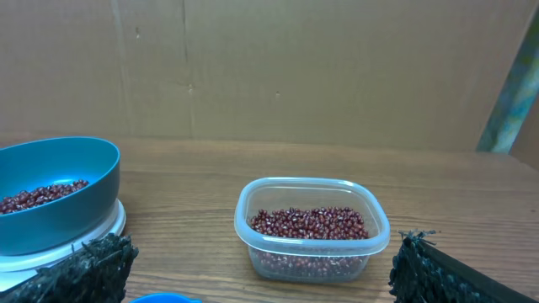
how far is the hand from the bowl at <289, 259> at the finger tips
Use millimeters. 184 millimeters
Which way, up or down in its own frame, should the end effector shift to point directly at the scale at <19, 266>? Down
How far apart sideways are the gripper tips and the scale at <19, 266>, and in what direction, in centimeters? Left by 23.7 centimeters
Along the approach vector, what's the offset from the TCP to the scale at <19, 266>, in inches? 4.6 inches
